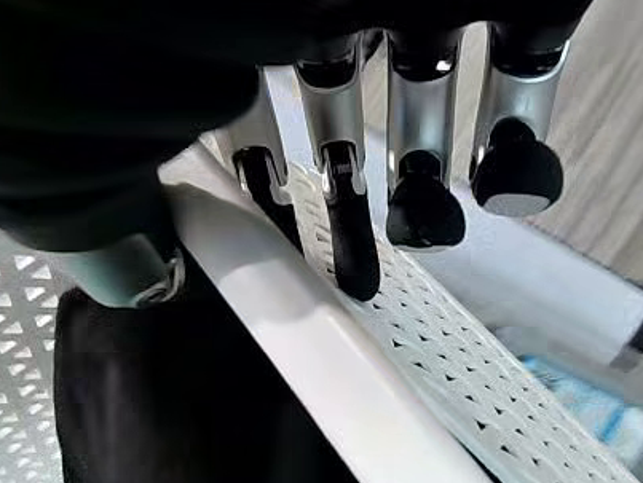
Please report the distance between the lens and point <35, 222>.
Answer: 0.078 meters.
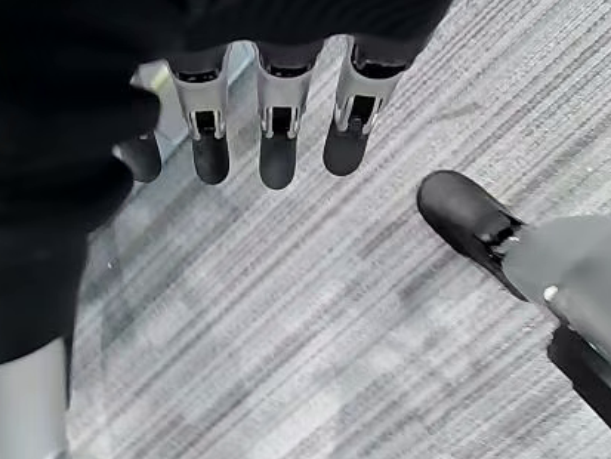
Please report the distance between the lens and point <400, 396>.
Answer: 0.567 meters.
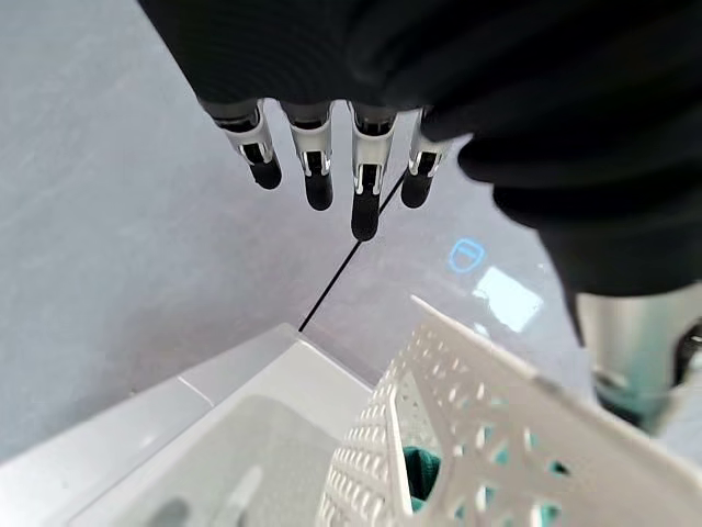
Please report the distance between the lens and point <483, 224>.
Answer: 0.460 meters.
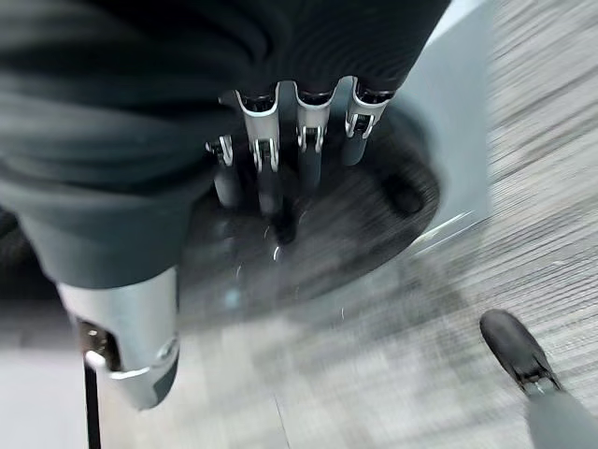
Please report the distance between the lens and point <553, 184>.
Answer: 0.502 meters.
